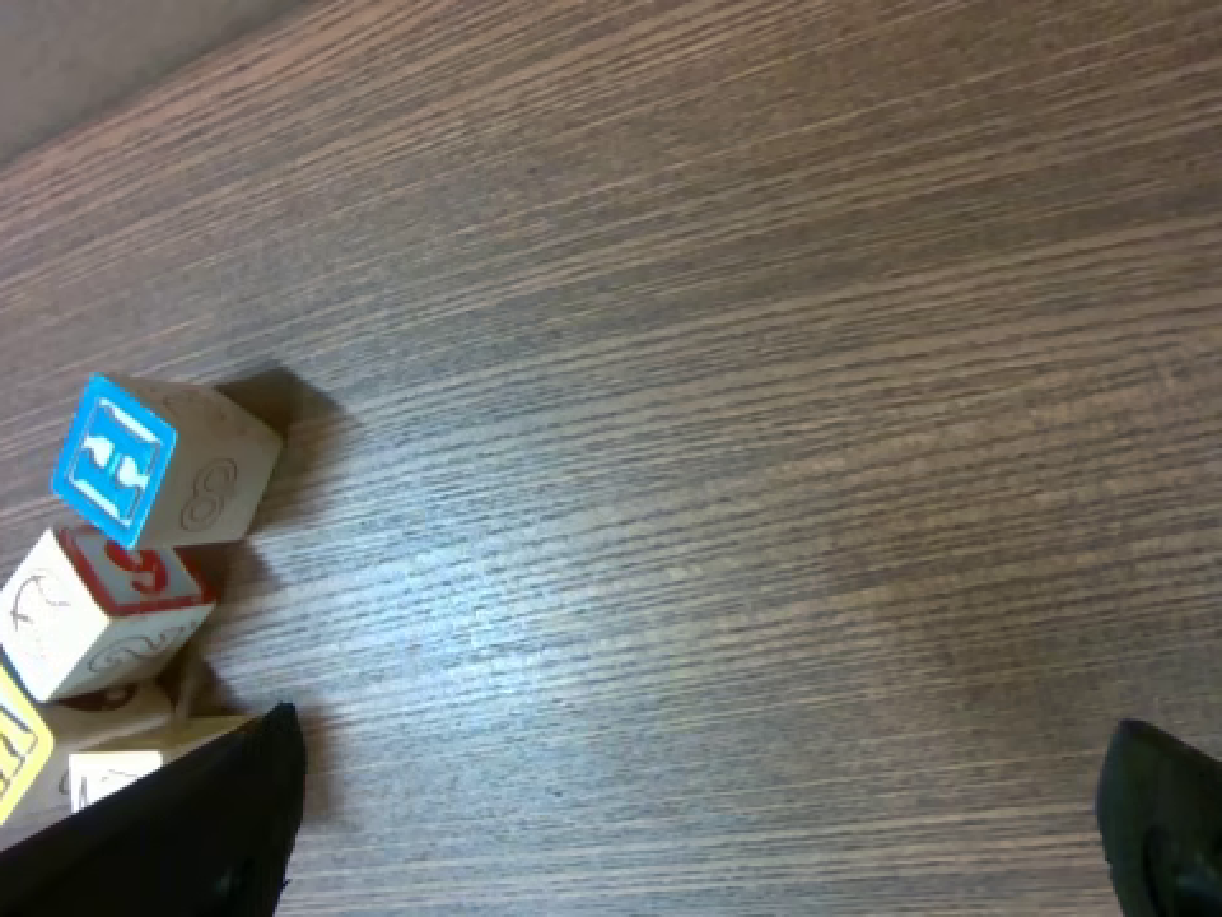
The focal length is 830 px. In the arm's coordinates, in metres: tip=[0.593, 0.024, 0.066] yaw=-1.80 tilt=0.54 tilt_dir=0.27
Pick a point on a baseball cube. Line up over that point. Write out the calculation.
Baseball cube: pixel (11, 737)
Spot straight below the gripper: (803, 648)
Offset right in the image ≈ -0.178 m
Offset up in the image ≈ -0.027 m
Image right, in the arm's axes = (cos(yaw), sin(yaw)) = (cos(-1.80), sin(-1.80)) = (-0.227, -0.974)
Image up, in the arm's axes = (-sin(yaw), cos(yaw)) = (0.974, -0.227)
Move = offset right × image right + offset up × image up = -0.178 × (-0.227, -0.974) + (-0.027) × (0.974, -0.227) = (0.014, 0.180) m
New position = tip + move = (0.593, 0.024) + (0.014, 0.180) = (0.607, 0.204) m
Length of the move = √(0.014² + 0.180²) = 0.181 m
Lined up before moving (within 0.02 m)? 0.181 ≥ 0.02, so no
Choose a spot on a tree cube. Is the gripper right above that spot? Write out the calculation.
Tree cube: pixel (169, 457)
Spot straight below the gripper: (803, 648)
Offset right in the image ≈ -0.134 m
Offset up in the image ≈ 0.037 m
Image right, in the arm's axes = (cos(yaw), sin(yaw)) = (cos(-1.80), sin(-1.80)) = (-0.227, -0.974)
Image up, in the arm's axes = (-sin(yaw), cos(yaw)) = (0.974, -0.227)
Move = offset right × image right + offset up × image up = -0.134 × (-0.227, -0.974) + 0.037 × (0.974, -0.227) = (0.066, 0.122) m
New position = tip + move = (0.593, 0.024) + (0.066, 0.122) = (0.659, 0.146) m
Length of the move = √(0.066² + 0.122²) = 0.139 m
Lined up (within 0.02 m)? 0.139 ≥ 0.02, so no
